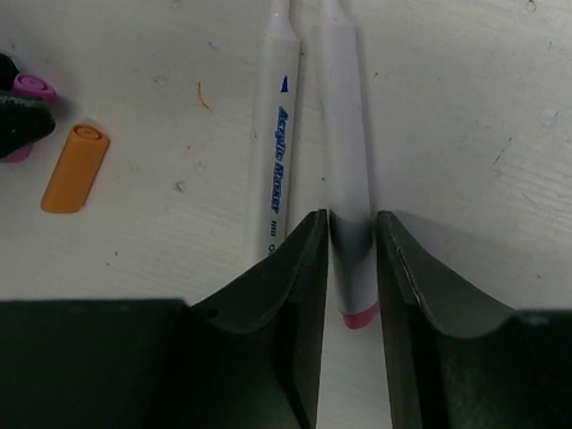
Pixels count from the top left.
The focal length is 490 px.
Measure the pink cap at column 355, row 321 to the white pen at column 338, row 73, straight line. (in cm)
7.9cm
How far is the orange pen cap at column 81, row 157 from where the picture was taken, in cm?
16.1cm
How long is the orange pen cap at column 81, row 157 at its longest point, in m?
0.032m
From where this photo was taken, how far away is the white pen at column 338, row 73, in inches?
5.5in
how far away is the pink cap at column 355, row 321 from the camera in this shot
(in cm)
15.6cm
